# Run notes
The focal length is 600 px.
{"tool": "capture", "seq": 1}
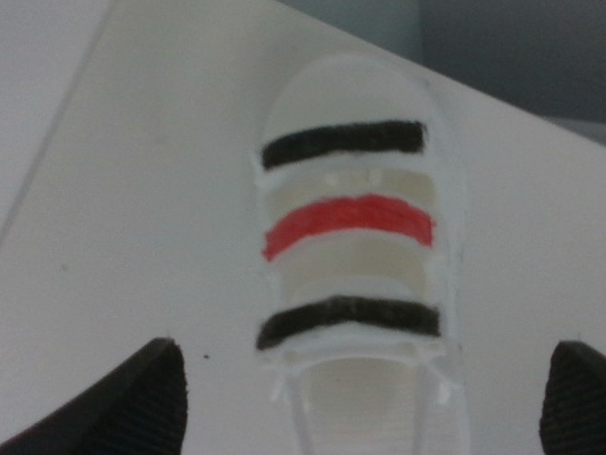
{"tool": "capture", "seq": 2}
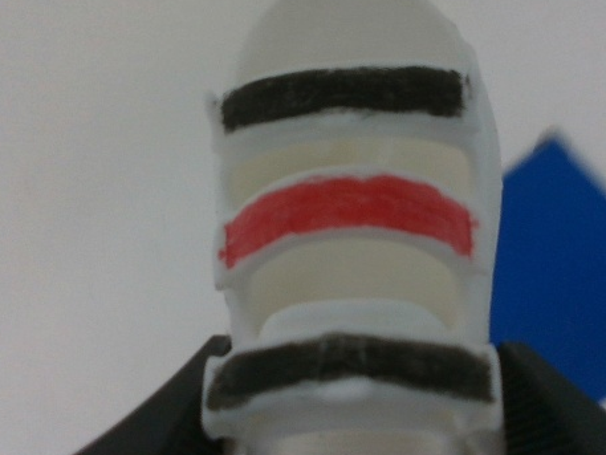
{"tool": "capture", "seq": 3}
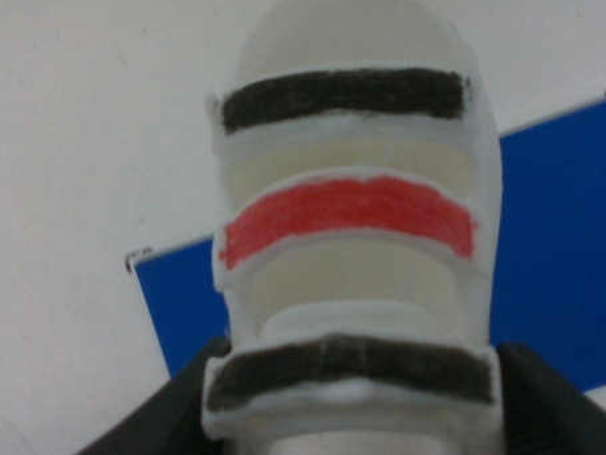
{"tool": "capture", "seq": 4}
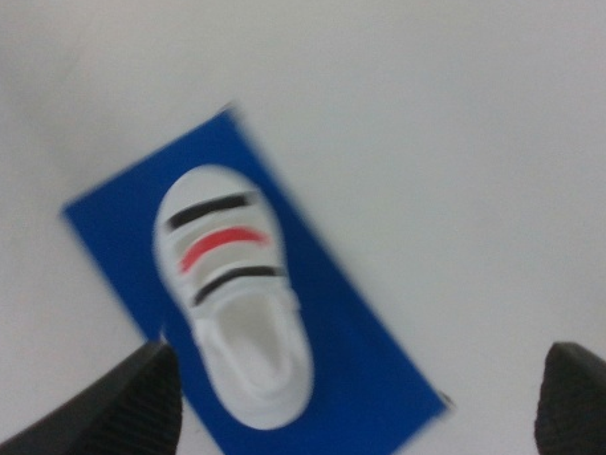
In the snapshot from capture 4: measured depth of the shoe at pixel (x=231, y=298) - 24.6 cm
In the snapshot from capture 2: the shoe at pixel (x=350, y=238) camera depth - 8.8 cm
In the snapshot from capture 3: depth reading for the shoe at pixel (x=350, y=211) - 8.5 cm
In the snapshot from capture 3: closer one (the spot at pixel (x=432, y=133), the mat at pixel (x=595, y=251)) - the spot at pixel (x=432, y=133)
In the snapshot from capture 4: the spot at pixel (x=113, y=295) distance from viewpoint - 29.9 cm
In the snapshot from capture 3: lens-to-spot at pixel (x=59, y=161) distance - 24.0 cm
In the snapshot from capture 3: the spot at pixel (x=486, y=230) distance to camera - 21.1 cm
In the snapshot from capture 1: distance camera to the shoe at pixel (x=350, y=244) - 15.8 cm
